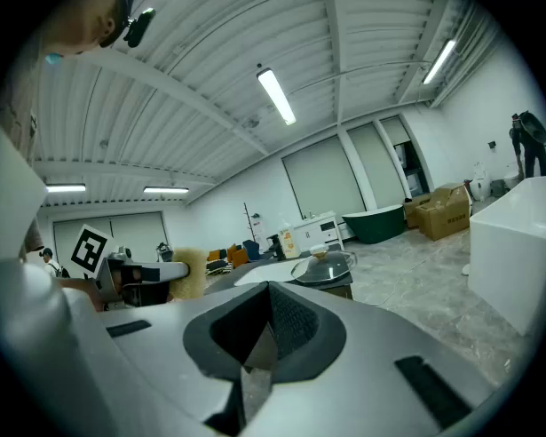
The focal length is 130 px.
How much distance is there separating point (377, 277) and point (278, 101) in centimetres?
269.1

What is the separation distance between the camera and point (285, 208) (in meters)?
3.602

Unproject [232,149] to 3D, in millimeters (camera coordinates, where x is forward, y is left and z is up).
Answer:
(2987, 989, 1684)

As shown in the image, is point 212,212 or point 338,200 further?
point 212,212

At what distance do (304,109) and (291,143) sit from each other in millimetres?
945

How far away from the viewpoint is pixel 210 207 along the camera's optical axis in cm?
451.3

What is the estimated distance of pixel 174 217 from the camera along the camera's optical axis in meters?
4.476

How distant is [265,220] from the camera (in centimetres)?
379.2

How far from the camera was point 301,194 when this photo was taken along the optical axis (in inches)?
137.84

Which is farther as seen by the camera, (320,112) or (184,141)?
(320,112)

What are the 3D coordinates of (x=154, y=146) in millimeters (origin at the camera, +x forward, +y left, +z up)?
(1806, 2199, 1337)

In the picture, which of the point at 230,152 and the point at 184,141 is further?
the point at 230,152

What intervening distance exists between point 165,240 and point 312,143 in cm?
569.4

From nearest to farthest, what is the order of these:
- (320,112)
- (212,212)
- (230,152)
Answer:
(320,112) → (230,152) → (212,212)

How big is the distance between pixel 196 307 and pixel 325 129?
13.318 ft

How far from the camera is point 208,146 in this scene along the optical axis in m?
2.540

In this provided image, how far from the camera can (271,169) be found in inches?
144.56

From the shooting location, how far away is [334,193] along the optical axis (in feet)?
10.485

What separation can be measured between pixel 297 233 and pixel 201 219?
3.750 metres

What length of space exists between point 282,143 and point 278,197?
1.451 m

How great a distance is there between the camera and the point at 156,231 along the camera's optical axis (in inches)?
149.45

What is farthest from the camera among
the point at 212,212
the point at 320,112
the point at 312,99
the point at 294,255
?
the point at 212,212

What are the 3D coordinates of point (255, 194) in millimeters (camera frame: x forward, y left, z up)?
(3873, 520, 718)
